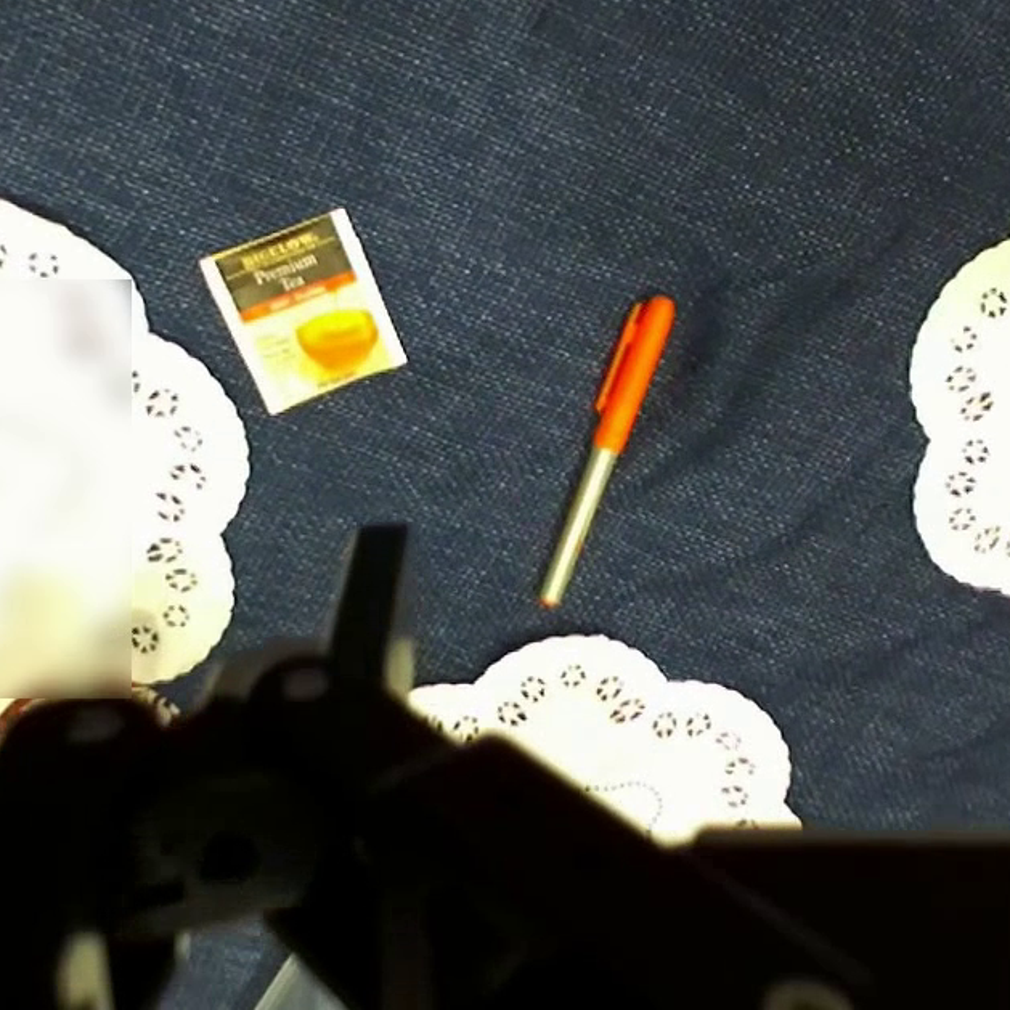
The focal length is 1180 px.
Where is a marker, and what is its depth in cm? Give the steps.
Location: (633, 362)
Edge pixels: (540, 598), (660, 295)
Apparent span = √((660 − 540)² + (598 − 295)²) = 326 px
Physical span ≈ 13.6 cm
Distance = focal length × physical span ÷ apparent span = 1180 × 13.6 ÷ 326 = 49.2 cm
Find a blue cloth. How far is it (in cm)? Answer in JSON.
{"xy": [741, 121], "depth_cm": 43.9}
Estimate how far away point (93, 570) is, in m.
0.466
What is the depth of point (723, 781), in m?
0.544
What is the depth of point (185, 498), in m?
0.459
